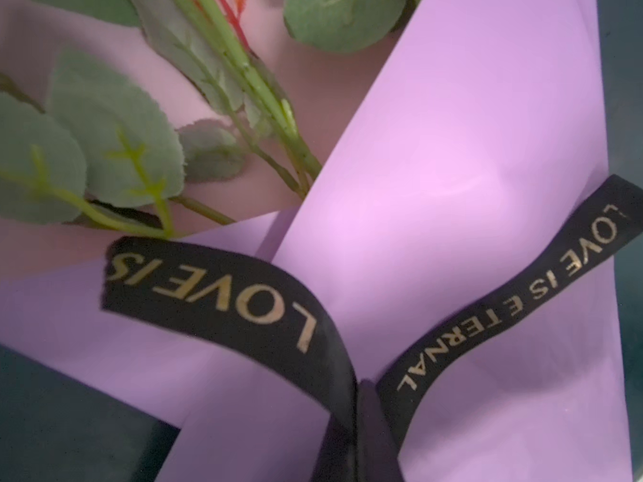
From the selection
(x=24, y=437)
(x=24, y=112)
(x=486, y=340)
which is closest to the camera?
(x=24, y=112)

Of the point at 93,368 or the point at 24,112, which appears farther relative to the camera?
the point at 93,368

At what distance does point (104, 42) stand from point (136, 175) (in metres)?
0.04

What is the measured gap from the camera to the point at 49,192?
0.09 m

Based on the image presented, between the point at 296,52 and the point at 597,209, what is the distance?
0.503ft

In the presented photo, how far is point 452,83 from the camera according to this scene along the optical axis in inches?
3.61

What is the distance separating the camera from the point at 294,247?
107mm

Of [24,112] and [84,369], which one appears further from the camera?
[84,369]

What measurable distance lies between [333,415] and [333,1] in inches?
4.18

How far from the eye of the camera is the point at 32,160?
86 millimetres

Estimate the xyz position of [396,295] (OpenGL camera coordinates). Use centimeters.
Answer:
(3.1, -2.0, -12.9)

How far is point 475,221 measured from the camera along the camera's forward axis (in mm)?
120

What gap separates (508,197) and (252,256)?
0.326ft

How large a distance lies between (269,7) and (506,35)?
0.250 ft

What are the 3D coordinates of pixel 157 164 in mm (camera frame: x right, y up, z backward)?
(-47, 21, -98)

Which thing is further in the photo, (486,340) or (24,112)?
(486,340)

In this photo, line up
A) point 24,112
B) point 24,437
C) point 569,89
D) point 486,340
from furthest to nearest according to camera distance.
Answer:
point 486,340 → point 24,437 → point 569,89 → point 24,112

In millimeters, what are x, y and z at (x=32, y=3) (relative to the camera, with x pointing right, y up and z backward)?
(-77, 60, -92)

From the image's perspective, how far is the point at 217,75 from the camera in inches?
4.01

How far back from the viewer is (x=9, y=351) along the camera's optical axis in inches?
4.77

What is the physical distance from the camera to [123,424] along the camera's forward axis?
0.458 ft

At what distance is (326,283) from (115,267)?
0.206 ft

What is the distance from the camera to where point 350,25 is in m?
0.09
